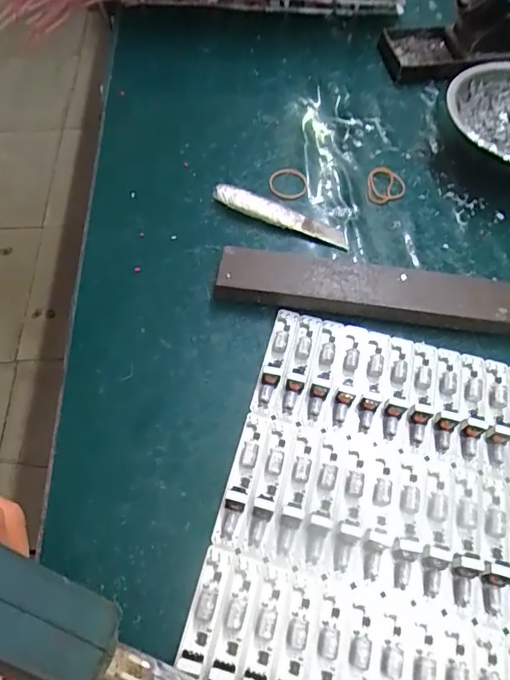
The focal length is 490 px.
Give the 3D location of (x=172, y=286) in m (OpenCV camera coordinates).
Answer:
(-0.055, -0.036, 0.330)

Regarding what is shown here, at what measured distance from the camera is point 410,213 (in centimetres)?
36.8

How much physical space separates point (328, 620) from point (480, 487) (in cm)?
10.9

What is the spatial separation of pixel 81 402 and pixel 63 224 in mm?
1130

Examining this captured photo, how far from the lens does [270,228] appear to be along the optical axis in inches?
13.92

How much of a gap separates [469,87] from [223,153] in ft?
0.680

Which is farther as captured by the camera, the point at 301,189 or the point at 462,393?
the point at 301,189

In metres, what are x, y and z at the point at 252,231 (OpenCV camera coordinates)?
(-0.002, -0.077, 0.352)

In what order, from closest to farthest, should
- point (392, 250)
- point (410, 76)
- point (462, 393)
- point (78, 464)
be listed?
point (78, 464) < point (462, 393) < point (392, 250) < point (410, 76)

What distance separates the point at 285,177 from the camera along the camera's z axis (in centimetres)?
37.8

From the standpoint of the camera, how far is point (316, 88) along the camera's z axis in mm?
427

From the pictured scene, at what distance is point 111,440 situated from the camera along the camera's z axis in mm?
277

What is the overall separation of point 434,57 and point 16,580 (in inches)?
20.49

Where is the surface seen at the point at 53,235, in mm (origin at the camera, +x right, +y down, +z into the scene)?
(-535, -278, 1307)

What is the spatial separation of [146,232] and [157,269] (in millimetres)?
38

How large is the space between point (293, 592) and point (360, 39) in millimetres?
475

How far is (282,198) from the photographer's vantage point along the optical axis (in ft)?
1.217

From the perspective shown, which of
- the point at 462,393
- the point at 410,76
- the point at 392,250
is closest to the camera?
the point at 462,393

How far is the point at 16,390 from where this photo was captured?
1.068 m

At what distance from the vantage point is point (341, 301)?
31.1 centimetres

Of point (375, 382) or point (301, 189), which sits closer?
point (375, 382)

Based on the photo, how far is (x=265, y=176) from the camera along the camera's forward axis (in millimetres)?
384

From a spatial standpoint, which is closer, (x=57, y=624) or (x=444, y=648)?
(x=57, y=624)
